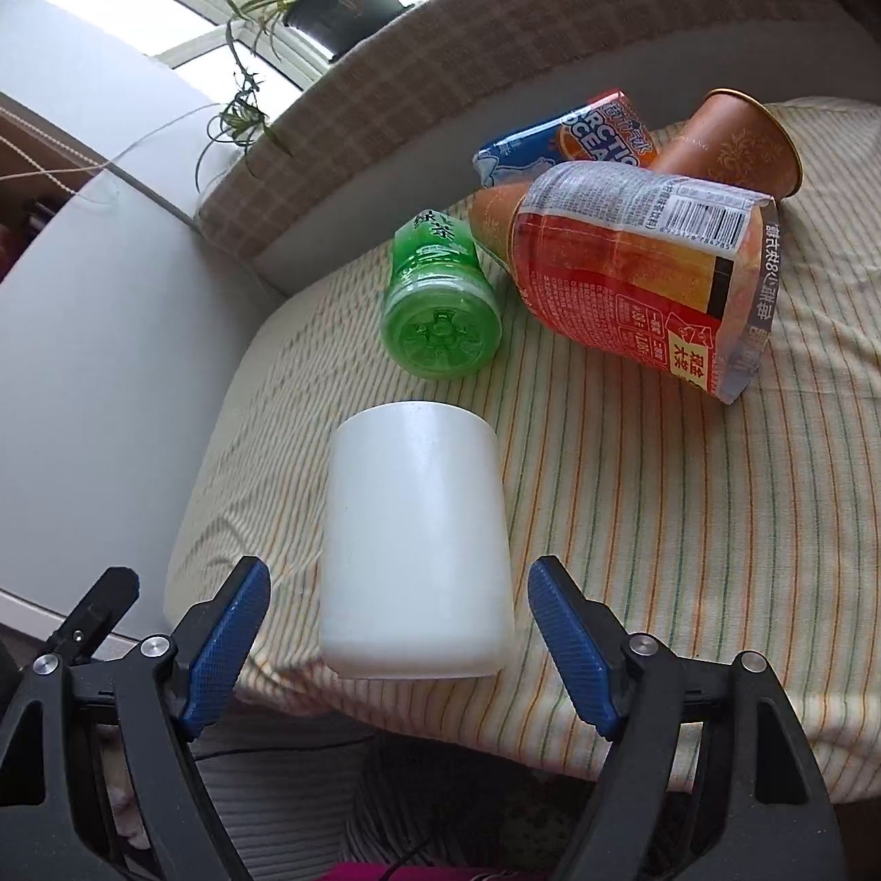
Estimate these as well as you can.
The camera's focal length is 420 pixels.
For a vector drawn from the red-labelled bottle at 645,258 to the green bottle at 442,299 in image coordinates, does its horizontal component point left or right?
left
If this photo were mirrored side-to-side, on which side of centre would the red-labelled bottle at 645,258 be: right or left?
left
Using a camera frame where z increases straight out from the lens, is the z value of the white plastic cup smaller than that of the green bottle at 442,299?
yes
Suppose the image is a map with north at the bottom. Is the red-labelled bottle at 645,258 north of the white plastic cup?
no
